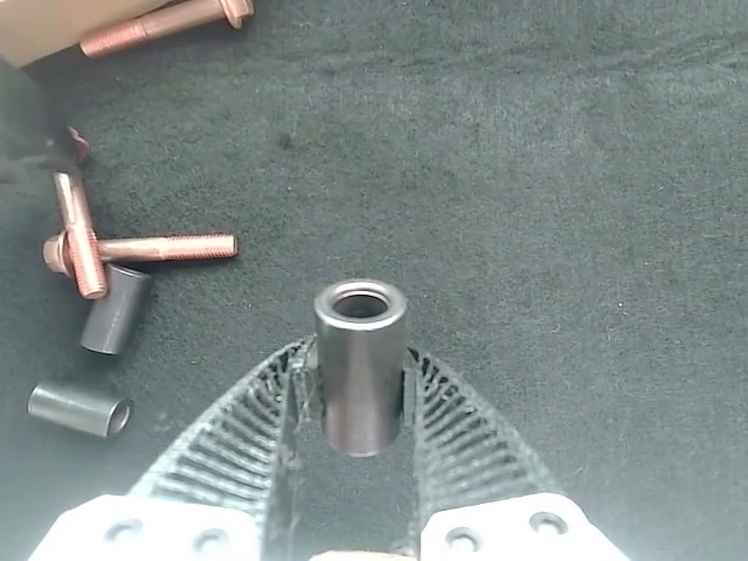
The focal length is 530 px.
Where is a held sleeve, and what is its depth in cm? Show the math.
Position in the image: (361, 374)
Opposite edges: (361, 279), (361, 456)
Span in pixels = 456 - 279 = 177 px
Real span: about 4.1 cm
Depth = focal length * real span / span in pixels = 530 * 4.1 / 177 = 12.3 cm
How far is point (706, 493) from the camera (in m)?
0.211
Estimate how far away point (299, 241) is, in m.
0.228
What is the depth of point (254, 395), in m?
0.106
